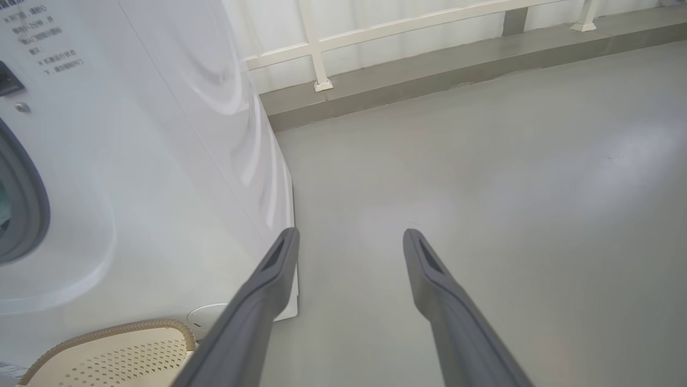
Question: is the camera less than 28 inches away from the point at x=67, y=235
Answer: Yes

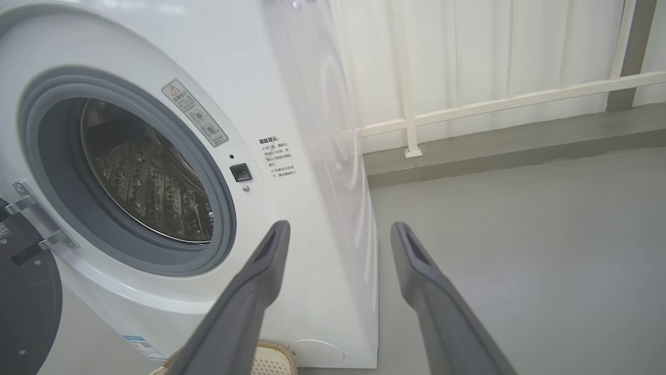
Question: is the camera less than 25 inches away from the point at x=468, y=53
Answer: No

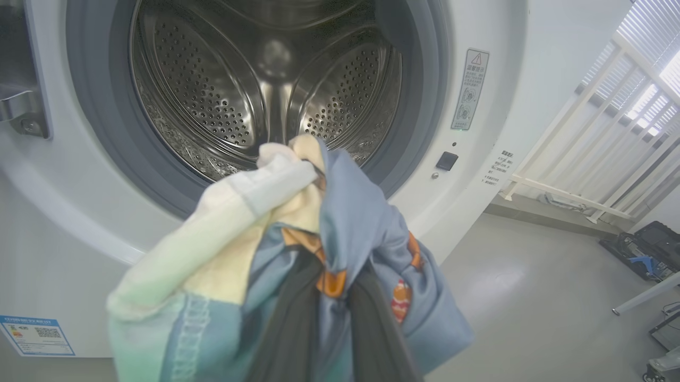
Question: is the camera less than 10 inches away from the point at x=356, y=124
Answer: No

